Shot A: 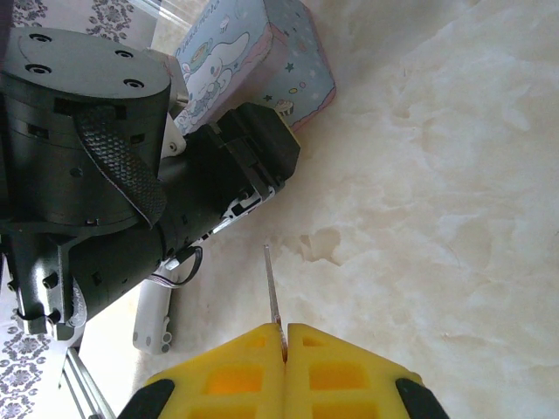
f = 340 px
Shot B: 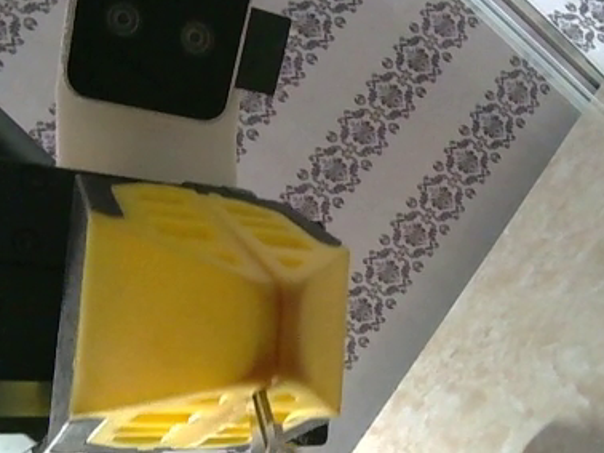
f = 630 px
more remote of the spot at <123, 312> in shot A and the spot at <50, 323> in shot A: The spot at <123, 312> in shot A.
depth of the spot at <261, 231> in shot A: 12.3 inches.
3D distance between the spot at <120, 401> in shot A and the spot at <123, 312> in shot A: 4.7 inches.
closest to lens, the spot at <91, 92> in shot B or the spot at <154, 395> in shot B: The spot at <154, 395> in shot B.
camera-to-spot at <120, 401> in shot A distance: 18.1 inches.
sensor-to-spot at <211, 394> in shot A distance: 2.6 inches.
